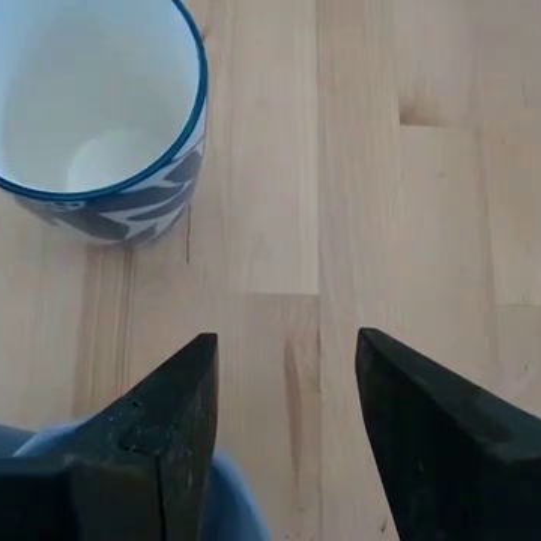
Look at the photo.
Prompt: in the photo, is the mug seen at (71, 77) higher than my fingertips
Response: yes

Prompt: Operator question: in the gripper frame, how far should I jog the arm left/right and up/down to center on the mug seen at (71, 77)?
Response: left: 8.2 cm, then up: 6.0 cm

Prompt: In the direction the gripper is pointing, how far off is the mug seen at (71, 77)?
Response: 12.0 cm

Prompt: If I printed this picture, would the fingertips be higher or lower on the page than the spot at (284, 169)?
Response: lower

